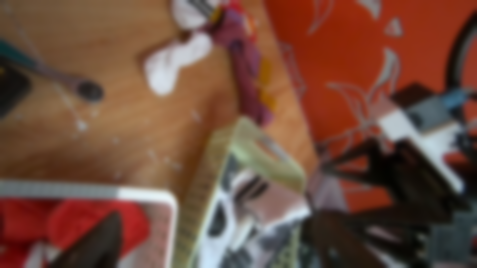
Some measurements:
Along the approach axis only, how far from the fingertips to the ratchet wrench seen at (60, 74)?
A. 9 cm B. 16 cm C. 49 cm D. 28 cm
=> B
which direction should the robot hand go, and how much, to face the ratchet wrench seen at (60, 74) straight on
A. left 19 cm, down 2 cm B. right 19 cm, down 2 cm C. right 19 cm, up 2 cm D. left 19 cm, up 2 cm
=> D
